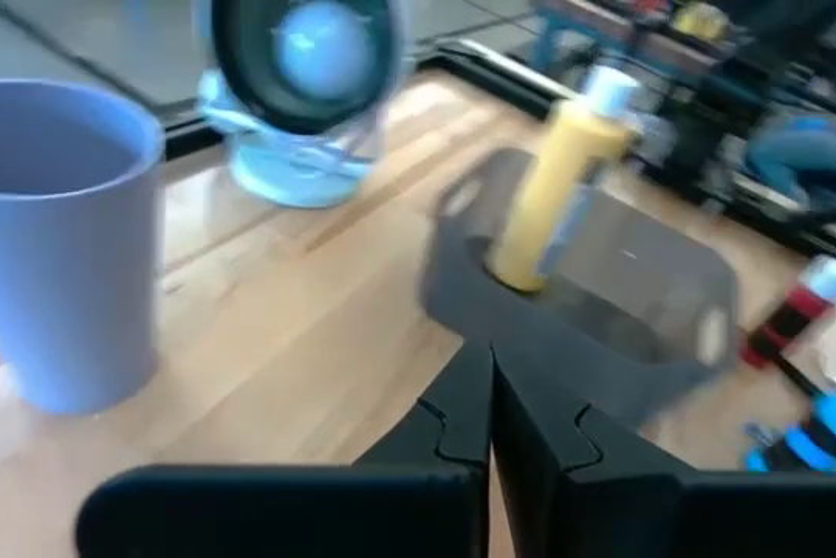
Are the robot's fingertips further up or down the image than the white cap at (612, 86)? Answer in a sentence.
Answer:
In the image, the robot's fingertips appear further down.
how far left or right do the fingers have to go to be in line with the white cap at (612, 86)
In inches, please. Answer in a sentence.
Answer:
Lining my fingers up with the white cap at (612, 86) takes a sideways move of 3.6 in right.
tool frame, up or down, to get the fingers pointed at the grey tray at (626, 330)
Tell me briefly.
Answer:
The gripper should go down.
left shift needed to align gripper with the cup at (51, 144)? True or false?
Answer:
true
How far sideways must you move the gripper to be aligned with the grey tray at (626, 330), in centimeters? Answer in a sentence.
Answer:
Taken left-right from the claw, the grey tray at (626, 330) is located 13.9 cm right.
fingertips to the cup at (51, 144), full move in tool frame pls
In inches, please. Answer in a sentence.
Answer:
Move the gripper 6.6 in left, 1.6 in up and 4.3 in forward.
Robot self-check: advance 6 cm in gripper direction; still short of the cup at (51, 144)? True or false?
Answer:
true
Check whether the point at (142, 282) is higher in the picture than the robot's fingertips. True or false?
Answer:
True.
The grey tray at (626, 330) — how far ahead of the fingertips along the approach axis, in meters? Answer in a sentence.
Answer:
To be level with the grey tray at (626, 330), the gripper must still advance 0.274 m.
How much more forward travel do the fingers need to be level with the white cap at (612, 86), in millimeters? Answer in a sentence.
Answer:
Only counting the approach direction, the white cap at (612, 86) is forward of the fingertip plane by 229 mm.
